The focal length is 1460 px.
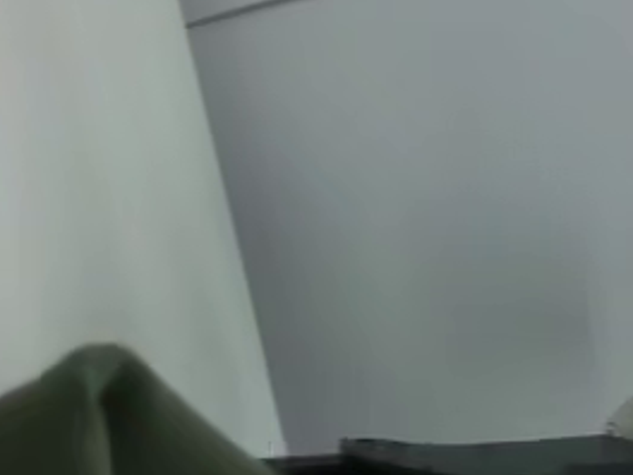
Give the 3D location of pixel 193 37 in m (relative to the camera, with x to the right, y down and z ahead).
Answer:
(-0.062, -0.101, 0.743)

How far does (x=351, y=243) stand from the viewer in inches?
28.93

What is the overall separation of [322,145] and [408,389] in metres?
0.131

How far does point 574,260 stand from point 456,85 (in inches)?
4.00

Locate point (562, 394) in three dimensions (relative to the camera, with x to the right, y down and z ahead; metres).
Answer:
(0.120, 0.077, 0.718)

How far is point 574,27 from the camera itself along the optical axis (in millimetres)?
698

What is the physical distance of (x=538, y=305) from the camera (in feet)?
2.350

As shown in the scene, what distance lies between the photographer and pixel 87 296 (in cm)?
52.6

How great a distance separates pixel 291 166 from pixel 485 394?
0.150 m

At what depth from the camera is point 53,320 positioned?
19.42 inches

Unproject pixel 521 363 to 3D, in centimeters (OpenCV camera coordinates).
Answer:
(10.1, 6.2, 72.1)

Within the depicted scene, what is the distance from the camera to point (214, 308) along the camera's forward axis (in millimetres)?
665

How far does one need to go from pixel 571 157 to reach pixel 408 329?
4.56 inches

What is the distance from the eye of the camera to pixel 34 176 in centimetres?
50.6

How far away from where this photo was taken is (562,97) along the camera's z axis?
2.306 feet

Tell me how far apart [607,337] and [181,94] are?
0.235m

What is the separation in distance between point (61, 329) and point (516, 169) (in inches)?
11.43

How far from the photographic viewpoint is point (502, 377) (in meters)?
0.724
